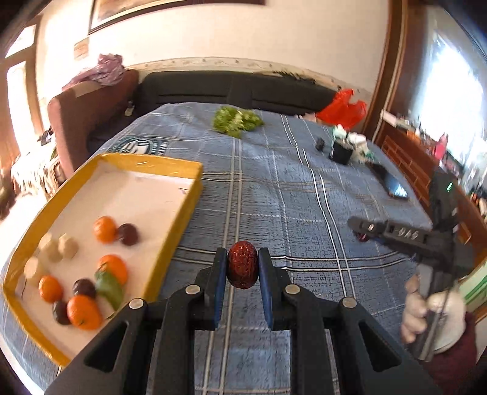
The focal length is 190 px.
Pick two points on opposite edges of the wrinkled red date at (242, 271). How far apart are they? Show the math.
True size ≈ 3.1 cm
Endpoints: (242, 240), (242, 289)
Size in the image = 289 − 240 = 49 px
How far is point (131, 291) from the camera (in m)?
0.161
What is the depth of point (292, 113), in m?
1.341
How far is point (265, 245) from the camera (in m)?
0.235
